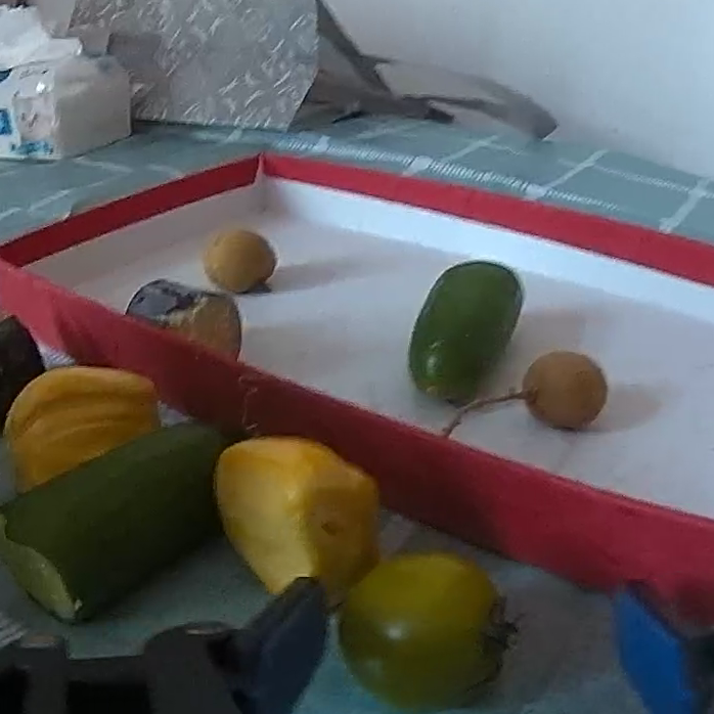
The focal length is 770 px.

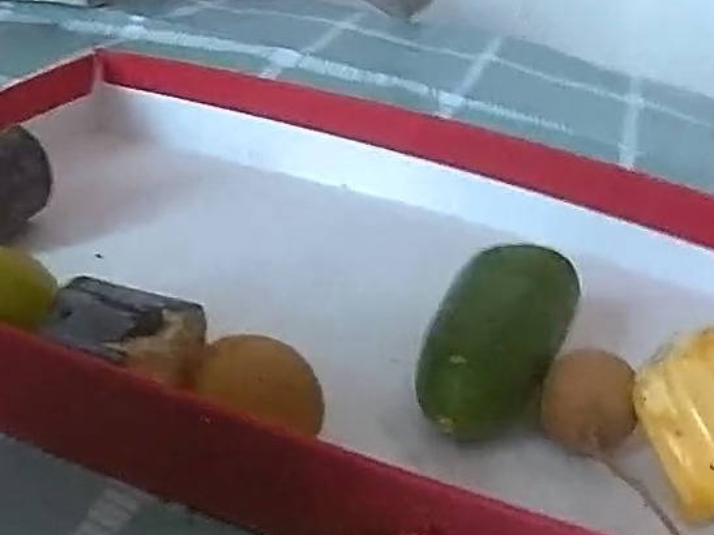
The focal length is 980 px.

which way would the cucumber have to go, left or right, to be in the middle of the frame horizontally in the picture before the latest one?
left
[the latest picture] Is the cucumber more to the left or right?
right
